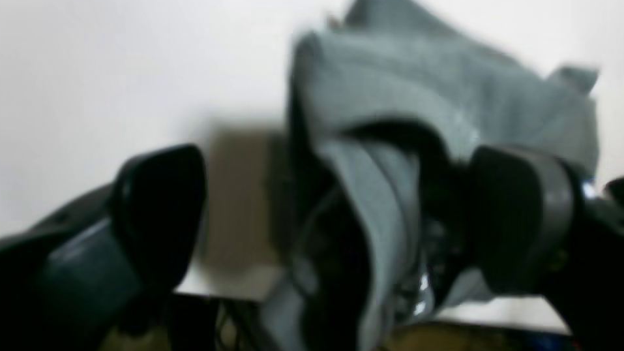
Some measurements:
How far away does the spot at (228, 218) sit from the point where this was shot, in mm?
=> 158 mm
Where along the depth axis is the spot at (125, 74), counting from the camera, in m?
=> 0.127 m
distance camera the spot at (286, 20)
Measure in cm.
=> 14.6 cm
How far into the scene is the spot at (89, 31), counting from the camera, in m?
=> 0.119 m
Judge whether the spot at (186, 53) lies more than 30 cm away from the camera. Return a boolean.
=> false
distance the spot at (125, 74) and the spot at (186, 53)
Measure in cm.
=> 2.2 cm
